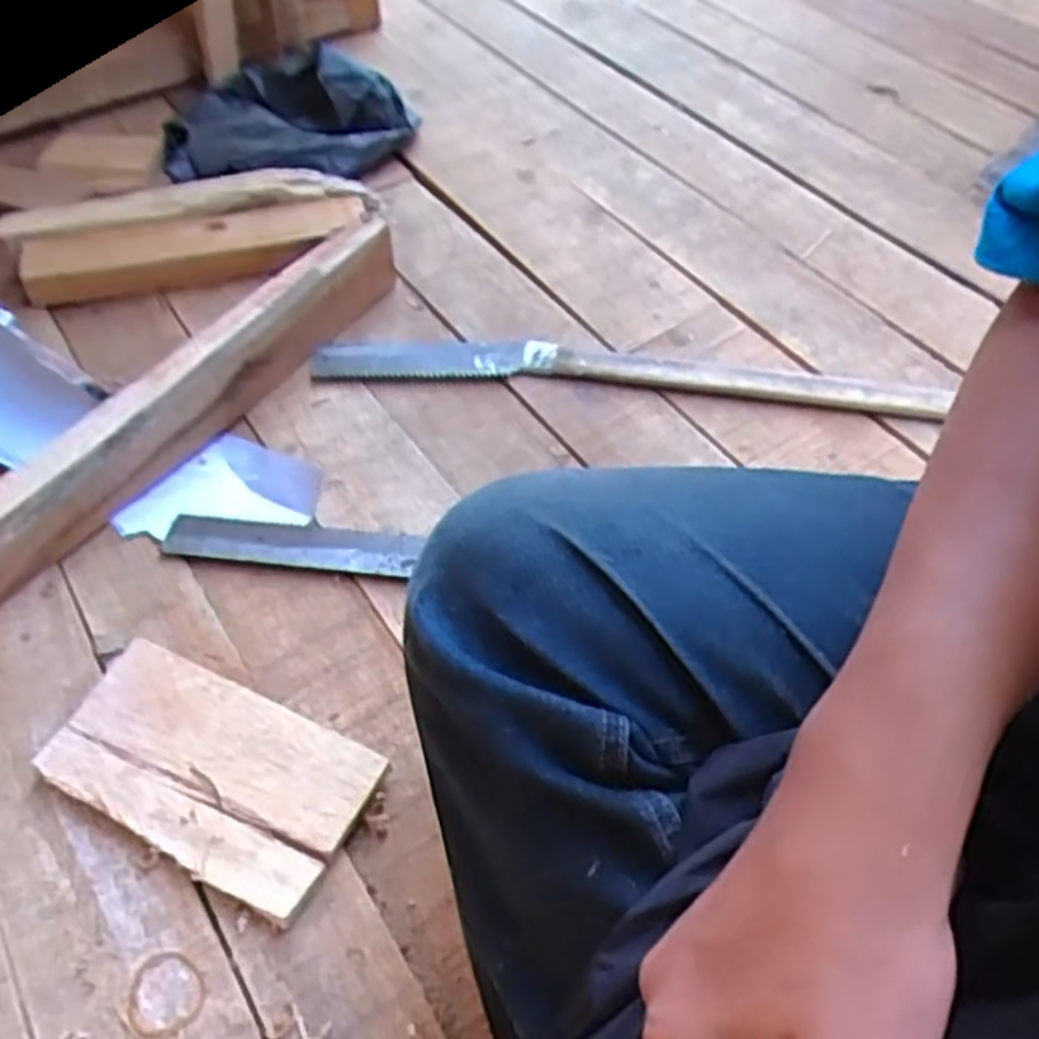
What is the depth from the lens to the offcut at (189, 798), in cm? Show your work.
Edges: (84, 698), (344, 843)
Real size parallel to the image plane ≈ 16.6 cm
Apparent size = √((344 - 84)² + (843 - 698)²) = 298 px
Focal length ≈ 940 px
Distance = focal length · real size / apparent size = 940 · 16.6 / 298 = 52.4 cm
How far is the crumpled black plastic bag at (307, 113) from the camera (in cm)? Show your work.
Edges: (163, 126), (420, 121)
Real size parallel to the image plane ≈ 27.1 cm
Apparent size = √((420 - 163)² + (126 - 121)²) = 257 px
Distance = focal length · real size / apparent size = 940 · 27.1 / 257 = 99.1 cm
